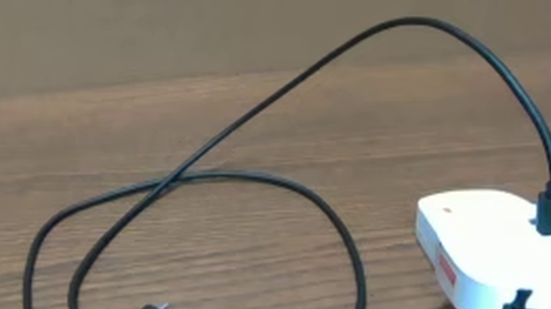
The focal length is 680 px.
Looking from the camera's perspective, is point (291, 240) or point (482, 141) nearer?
point (291, 240)

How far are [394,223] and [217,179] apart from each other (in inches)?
4.81

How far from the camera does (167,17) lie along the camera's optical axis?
0.61 m

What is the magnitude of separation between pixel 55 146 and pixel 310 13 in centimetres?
26.0

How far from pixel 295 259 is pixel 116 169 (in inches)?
6.35

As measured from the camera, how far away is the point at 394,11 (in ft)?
2.10

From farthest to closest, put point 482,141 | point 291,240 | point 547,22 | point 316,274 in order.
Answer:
1. point 547,22
2. point 482,141
3. point 291,240
4. point 316,274

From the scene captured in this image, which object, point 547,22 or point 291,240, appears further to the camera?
point 547,22

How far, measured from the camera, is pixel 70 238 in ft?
1.38

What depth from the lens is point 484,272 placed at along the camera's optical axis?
1.061ft

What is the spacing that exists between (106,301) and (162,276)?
0.120ft

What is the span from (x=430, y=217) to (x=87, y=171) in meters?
0.25

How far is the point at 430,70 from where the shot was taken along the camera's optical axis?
2.102ft

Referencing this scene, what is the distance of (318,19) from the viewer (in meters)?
0.63

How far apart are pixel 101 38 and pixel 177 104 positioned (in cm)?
9.7

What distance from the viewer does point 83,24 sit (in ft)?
1.95

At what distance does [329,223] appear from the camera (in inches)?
17.24

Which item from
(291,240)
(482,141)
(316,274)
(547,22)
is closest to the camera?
(316,274)

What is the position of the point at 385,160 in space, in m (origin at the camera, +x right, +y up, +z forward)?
(0.076, -0.004, 0.505)

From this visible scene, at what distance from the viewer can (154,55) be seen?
620 millimetres

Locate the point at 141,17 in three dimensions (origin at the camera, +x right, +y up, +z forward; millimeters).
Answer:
(-121, 124, 602)

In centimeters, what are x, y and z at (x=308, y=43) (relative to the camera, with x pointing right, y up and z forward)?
(2.8, 10.4, 64.1)

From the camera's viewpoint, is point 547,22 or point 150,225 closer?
point 150,225
